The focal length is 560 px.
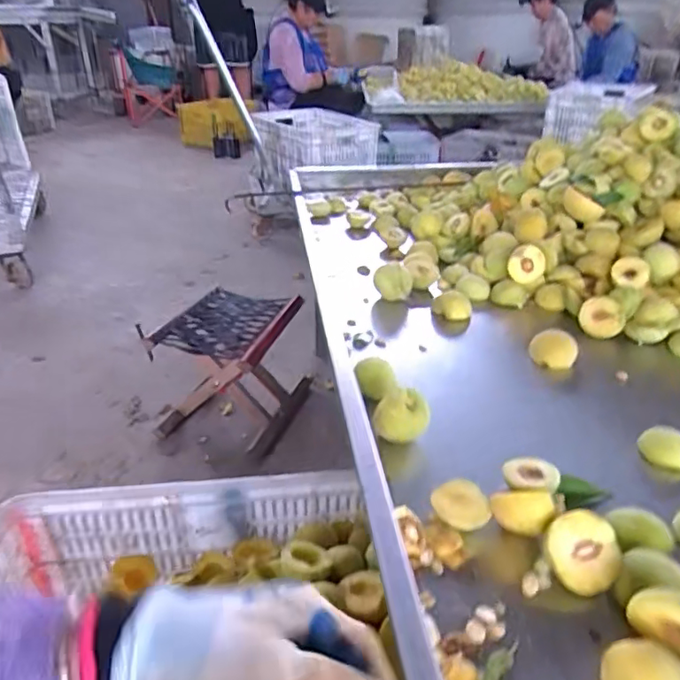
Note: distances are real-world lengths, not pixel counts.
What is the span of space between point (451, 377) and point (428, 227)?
417 millimetres

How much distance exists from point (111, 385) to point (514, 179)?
992mm

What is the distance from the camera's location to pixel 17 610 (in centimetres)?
26.5

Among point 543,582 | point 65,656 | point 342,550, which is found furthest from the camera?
point 342,550

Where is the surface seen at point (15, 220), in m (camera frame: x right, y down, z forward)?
(-1.017, -0.373, 1.750)

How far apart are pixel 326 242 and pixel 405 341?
0.412 meters

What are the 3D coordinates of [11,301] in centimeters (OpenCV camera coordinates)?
(-98.7, -11.6, 167.5)

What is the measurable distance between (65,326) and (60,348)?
0.114 metres

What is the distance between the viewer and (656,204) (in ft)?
2.974

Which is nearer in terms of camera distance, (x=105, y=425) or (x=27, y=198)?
(x=105, y=425)

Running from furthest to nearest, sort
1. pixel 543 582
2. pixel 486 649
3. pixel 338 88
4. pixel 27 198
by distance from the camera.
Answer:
pixel 338 88
pixel 27 198
pixel 543 582
pixel 486 649

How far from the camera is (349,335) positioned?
2.549 ft

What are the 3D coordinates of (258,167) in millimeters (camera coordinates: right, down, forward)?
(-338, -711, 2306)

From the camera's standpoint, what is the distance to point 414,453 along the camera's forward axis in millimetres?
575

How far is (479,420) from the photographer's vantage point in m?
0.687

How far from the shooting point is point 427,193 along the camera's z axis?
126.3 cm

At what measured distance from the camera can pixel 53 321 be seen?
1527 millimetres

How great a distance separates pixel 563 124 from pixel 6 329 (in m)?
2.008

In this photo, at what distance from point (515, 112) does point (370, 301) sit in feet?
6.902

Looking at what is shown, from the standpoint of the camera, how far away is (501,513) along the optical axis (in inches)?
18.77

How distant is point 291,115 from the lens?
2.215 m

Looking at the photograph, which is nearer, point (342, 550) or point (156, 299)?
point (342, 550)

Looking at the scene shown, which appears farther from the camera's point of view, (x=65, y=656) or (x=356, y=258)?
(x=356, y=258)
